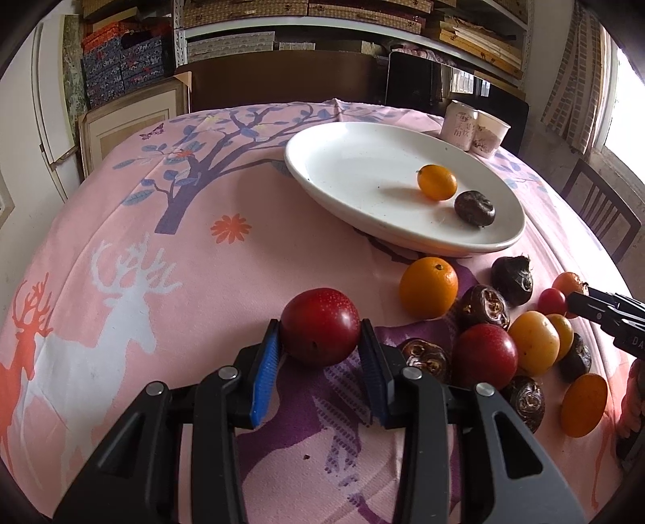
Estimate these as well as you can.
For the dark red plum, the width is 3.5 cm.
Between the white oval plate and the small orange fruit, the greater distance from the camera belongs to the white oval plate.
